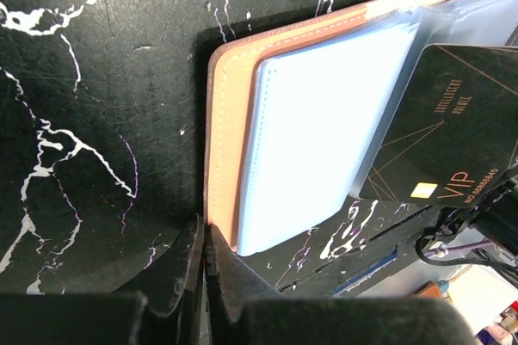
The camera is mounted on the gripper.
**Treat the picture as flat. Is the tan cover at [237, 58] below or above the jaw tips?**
Above.

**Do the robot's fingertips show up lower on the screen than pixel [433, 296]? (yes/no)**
No.

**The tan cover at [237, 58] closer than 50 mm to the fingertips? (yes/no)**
No.

